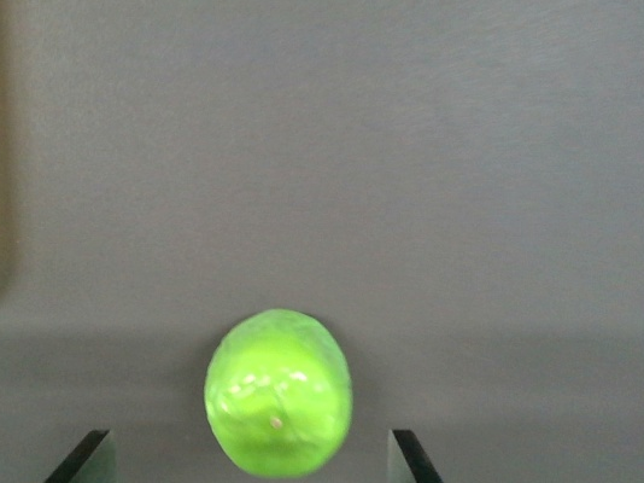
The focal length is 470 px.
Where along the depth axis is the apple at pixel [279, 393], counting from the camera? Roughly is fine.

About 8 in from the camera.

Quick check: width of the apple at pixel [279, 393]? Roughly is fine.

Just about 3 in.

